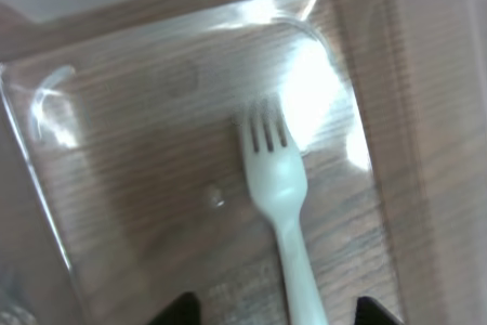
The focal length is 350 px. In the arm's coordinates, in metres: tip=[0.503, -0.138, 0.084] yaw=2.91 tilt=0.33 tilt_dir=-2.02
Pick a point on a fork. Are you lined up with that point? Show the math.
Fork: pixel (273, 163)
Spot straight below the gripper: (264, 226)
Error right in the image ≈ 0.004 m
Error up in the image ≈ 0.033 m
Image right, in the arm's axes = (cos(yaw), sin(yaw)) = (cos(2.91), sin(2.91)) = (-0.973, 0.230)
Image up, in the arm's axes = (-sin(yaw), cos(yaw)) = (-0.230, -0.973)
Move = error right · image right + error up · image up = 0.004 · (-0.973, 0.230) + 0.033 · (-0.230, -0.973) = (-0.011, -0.031) m
Target = tip + move = (0.503, -0.138) + (-0.011, -0.031) = (0.492, -0.169) m
Length of the move = √((-0.011)² + (-0.031)²) = 0.033 m
Lined up (within 0.02 m)? 0.033 ≥ 0.02, so no
